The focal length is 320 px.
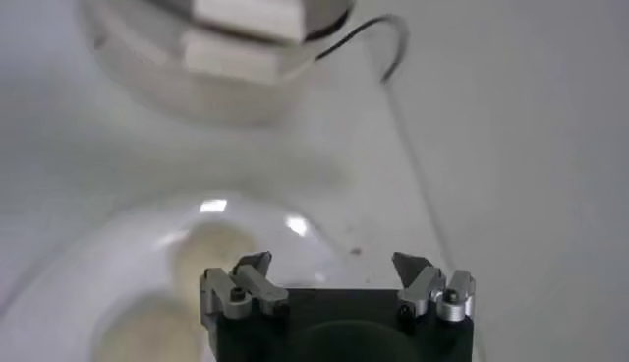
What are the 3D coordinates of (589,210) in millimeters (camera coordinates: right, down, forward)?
(287, 29, 338)

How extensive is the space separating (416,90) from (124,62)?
0.373 m

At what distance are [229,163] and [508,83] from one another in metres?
0.378

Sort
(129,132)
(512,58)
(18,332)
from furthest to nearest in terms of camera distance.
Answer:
(512,58)
(129,132)
(18,332)

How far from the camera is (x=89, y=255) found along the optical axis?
0.918ft

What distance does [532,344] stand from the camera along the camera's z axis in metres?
0.374

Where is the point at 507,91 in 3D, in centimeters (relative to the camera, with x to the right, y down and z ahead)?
(25.6, -12.2, 43.1)

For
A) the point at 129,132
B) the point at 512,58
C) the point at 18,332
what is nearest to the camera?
the point at 18,332

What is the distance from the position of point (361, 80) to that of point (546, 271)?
329 millimetres

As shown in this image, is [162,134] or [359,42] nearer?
[162,134]

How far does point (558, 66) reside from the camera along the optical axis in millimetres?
379

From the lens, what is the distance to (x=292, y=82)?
403mm

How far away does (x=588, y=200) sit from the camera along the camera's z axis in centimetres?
34.0

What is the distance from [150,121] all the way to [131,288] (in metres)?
0.165

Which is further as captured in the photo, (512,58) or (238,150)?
(512,58)

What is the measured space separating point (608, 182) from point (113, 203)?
0.499 metres

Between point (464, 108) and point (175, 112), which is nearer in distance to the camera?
point (175, 112)

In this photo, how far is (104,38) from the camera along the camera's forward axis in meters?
0.345

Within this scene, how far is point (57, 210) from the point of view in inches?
11.19

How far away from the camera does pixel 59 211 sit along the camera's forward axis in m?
0.284

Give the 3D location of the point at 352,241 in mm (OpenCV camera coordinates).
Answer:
(38, 66, 359)

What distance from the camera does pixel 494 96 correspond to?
0.449m

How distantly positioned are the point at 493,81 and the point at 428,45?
11.8cm
